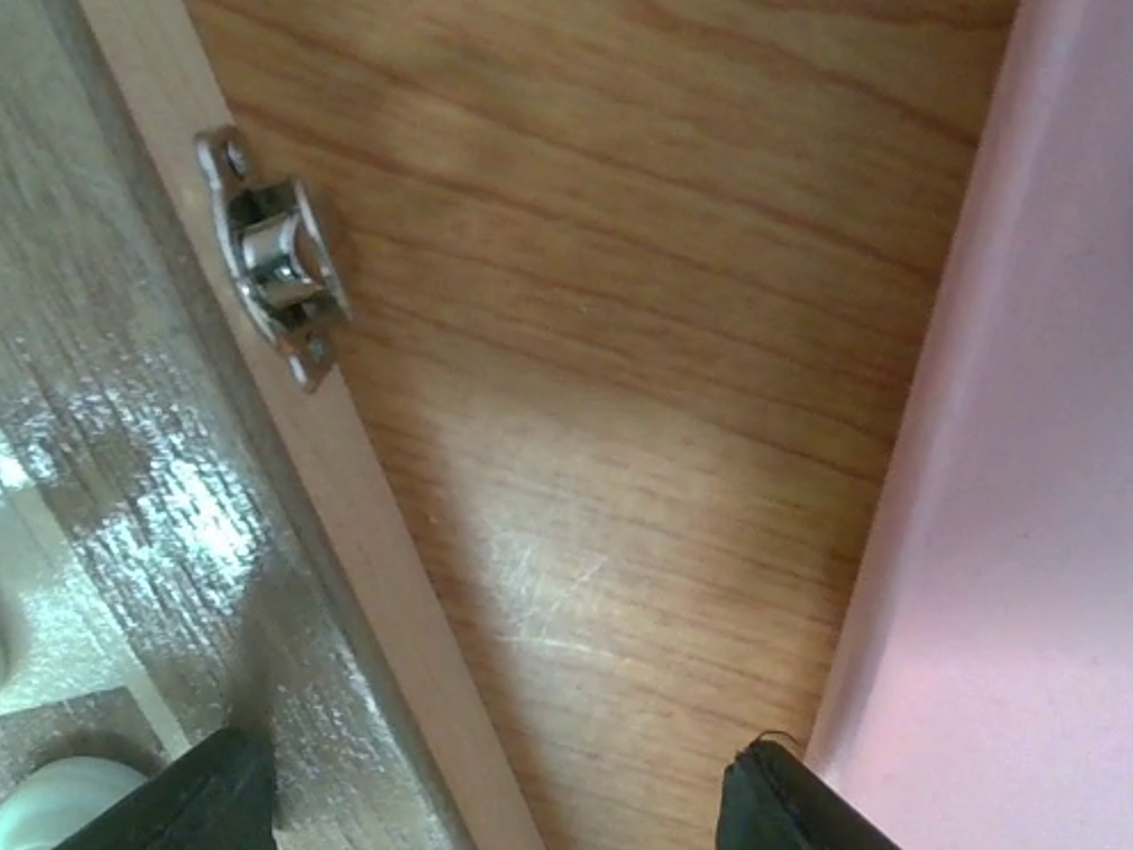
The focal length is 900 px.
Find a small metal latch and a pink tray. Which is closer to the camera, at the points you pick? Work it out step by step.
Small metal latch: pixel (288, 282), depth ~ 8.3 cm
Pink tray: pixel (1024, 711), depth ~ 11.1 cm
Compare the depths: 8.3 < 11.1
Closer to the camera: small metal latch
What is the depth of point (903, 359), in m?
0.096
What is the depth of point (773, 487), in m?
0.104
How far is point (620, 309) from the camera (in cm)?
9.6
